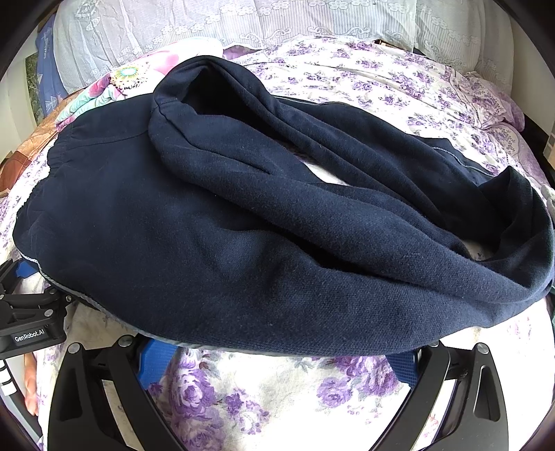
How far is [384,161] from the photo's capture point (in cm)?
14.1

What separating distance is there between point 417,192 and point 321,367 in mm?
133

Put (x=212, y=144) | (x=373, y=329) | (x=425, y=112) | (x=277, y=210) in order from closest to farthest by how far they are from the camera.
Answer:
(x=373, y=329) → (x=277, y=210) → (x=212, y=144) → (x=425, y=112)

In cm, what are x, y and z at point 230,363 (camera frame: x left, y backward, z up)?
(2.2, -8.2, -5.7)

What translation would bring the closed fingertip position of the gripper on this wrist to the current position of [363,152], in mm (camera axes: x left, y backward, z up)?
(-63, -16, 101)

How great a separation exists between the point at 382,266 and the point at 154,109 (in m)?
0.21

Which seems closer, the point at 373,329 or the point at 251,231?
the point at 373,329

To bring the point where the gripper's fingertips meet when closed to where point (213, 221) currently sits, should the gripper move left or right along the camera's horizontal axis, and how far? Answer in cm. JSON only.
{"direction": "left", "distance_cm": 3.6}

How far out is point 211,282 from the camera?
8.8cm

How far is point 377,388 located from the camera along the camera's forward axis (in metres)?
0.07

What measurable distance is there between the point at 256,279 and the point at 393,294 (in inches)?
2.18

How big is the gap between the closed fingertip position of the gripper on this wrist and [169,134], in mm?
146

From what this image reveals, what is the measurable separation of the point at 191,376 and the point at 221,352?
20mm

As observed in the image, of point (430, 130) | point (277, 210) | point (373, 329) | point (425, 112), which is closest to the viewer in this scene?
point (373, 329)

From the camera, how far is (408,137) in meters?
0.16

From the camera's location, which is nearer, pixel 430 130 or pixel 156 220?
pixel 156 220

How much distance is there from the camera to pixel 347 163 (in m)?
0.14

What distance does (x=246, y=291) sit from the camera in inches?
3.32

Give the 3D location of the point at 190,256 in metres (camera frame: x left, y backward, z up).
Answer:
(0.043, -0.096, -0.009)

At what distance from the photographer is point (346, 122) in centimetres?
18.0

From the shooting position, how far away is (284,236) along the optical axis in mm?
102

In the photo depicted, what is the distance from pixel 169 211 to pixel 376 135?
0.18m

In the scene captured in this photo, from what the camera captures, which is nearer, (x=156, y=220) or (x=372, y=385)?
(x=372, y=385)

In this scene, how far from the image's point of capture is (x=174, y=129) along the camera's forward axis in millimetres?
141

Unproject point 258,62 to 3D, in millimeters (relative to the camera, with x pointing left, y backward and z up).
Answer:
(54, -424, 457)

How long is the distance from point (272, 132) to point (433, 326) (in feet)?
0.56

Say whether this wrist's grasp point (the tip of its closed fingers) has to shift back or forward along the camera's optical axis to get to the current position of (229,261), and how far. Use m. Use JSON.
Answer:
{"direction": "back", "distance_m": 0.035}
